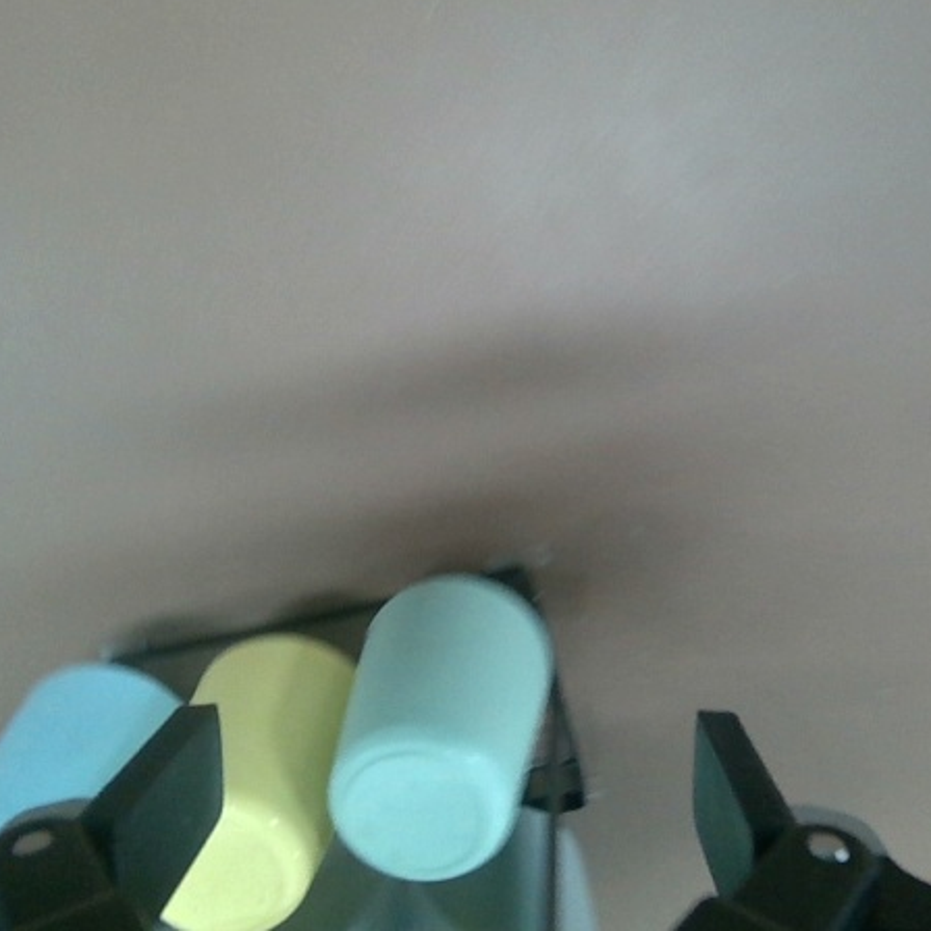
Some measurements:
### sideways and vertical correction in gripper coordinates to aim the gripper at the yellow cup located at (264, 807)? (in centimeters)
left: 7.2 centimeters, down: 7.4 centimeters

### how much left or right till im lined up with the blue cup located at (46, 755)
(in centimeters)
left: 16.3 centimeters

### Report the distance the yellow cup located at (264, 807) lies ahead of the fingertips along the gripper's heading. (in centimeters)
9.3 centimeters

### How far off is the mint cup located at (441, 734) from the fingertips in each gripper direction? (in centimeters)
left: 1.3 centimeters, down: 4.5 centimeters, forward: 8.6 centimeters

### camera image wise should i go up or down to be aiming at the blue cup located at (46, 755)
down

